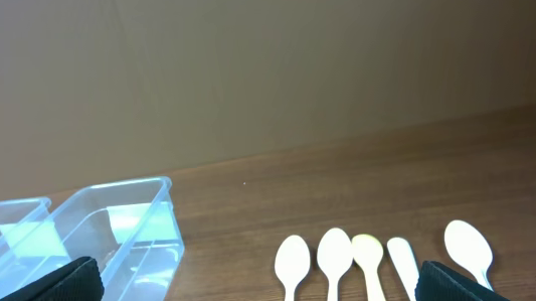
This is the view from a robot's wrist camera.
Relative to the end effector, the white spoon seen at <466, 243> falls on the right.
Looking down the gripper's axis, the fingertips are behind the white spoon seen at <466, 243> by 7 in.
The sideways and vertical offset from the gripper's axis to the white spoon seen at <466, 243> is 8 in to the right and 5 in down.
